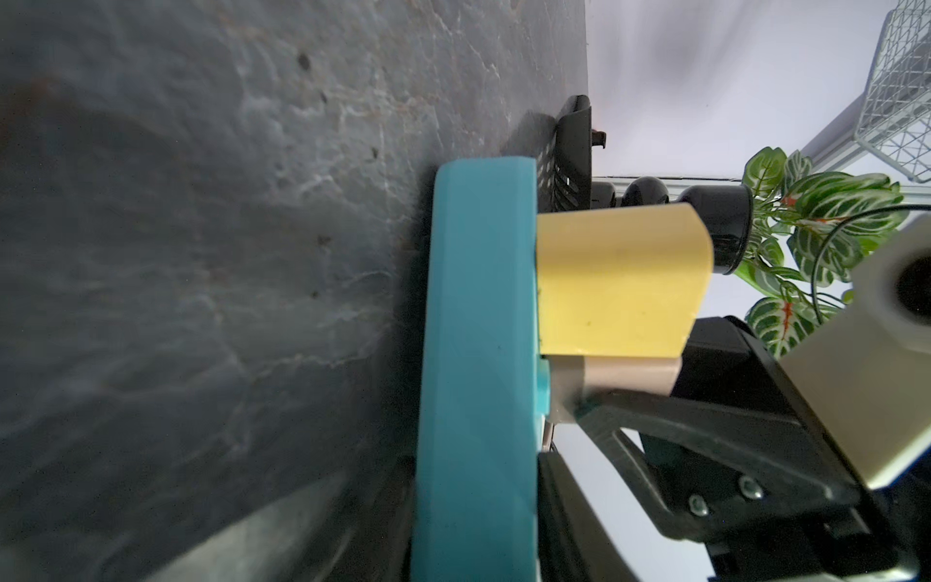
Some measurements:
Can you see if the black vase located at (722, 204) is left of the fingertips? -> No.
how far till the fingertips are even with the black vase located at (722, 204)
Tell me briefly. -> Looks like 0.265 m.
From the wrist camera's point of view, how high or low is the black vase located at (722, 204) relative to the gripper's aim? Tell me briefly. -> It's 0.009 m up.
